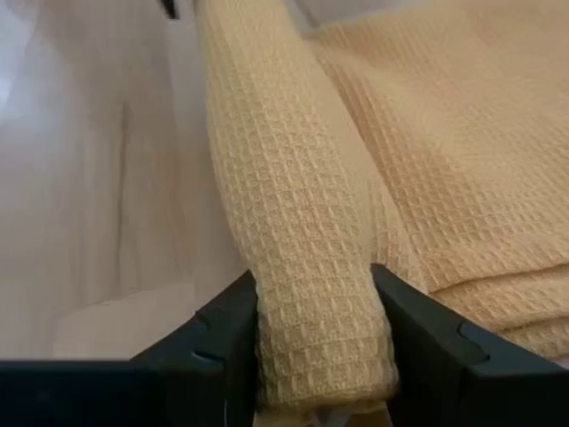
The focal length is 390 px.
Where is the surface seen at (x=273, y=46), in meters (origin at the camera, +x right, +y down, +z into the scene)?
(-0.004, -0.055, 0.127)

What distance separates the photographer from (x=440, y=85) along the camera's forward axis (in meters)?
0.15

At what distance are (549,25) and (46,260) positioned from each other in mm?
218

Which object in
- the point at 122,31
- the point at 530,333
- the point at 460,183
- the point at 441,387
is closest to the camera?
the point at 441,387

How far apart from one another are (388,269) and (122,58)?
0.15 meters

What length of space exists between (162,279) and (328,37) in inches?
4.97

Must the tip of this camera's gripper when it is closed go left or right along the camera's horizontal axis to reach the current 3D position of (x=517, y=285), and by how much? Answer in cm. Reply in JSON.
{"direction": "right", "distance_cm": 5.3}

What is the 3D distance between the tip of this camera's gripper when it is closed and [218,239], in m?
0.04

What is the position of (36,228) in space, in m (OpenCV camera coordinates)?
(-0.081, 0.005, 0.124)

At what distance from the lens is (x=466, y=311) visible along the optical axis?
9.9 centimetres

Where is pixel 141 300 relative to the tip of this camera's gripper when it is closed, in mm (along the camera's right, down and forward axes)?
(-53, 7, 6)

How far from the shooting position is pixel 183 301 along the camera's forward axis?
11.7cm

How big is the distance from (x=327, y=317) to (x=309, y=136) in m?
0.05

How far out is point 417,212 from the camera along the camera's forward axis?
4.65 inches

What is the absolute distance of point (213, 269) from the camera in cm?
12.4

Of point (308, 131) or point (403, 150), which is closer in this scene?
point (308, 131)

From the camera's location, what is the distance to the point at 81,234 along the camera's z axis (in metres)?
0.12

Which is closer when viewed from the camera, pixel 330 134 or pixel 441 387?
pixel 441 387

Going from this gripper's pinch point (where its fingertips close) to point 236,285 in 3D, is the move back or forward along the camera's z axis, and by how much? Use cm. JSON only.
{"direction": "back", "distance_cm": 2.0}

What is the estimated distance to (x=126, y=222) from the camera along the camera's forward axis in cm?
13.0

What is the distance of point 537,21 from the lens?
0.17m

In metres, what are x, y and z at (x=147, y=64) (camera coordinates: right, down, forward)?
(-0.062, -0.067, 0.173)

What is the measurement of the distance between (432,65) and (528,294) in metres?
0.10

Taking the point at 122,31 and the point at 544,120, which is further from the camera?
the point at 122,31

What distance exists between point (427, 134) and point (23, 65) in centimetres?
18.2

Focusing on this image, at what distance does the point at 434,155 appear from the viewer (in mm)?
127

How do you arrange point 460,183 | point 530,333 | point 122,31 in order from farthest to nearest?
point 122,31
point 460,183
point 530,333
